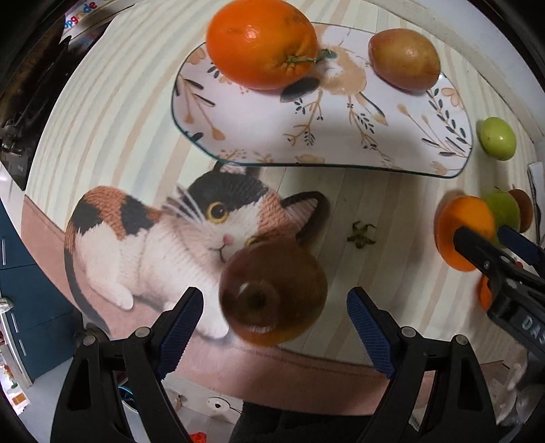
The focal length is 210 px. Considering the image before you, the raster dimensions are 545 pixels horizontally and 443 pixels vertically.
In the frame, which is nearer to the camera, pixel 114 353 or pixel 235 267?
pixel 114 353

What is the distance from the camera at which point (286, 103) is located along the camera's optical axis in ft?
0.47

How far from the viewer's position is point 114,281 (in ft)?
0.51

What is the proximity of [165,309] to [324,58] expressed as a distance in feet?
0.88

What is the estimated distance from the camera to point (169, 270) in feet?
0.50

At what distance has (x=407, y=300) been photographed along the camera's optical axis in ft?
0.49

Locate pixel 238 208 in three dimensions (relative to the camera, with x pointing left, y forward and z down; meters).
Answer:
(0.026, 0.152, -0.017)

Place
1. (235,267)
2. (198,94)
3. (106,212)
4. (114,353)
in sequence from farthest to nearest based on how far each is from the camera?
1. (106,212)
2. (198,94)
3. (235,267)
4. (114,353)

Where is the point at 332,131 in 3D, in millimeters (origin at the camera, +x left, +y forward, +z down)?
(-45, 142, -76)

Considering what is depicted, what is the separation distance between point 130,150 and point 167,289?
0.14 meters

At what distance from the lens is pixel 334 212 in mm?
150

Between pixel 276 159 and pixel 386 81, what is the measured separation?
0.14 metres

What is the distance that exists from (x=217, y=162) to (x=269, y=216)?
5.9 centimetres

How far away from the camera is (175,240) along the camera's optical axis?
153 mm

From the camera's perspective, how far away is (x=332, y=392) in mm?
151

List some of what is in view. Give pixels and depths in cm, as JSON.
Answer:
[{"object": "apple", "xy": [272, 289], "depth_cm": 9.7}]

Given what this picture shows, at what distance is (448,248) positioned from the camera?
123 millimetres

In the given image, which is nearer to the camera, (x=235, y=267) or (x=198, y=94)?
(x=235, y=267)
